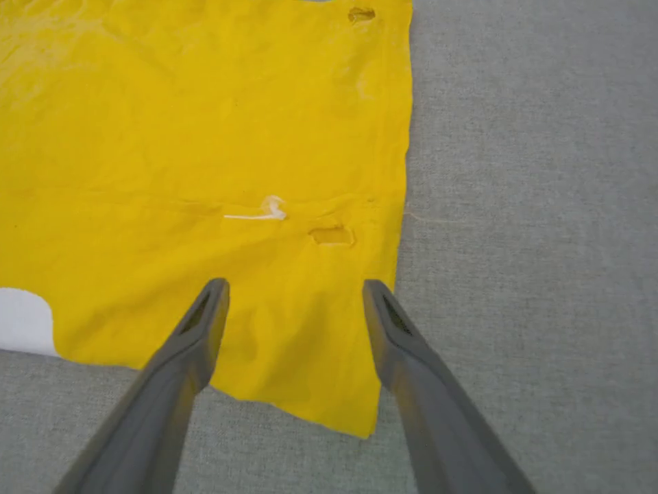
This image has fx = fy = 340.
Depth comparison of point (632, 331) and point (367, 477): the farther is point (632, 331).
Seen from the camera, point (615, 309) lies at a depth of 6 inches.
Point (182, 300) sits 6 inches from the camera.
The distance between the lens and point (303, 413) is 5 inches.
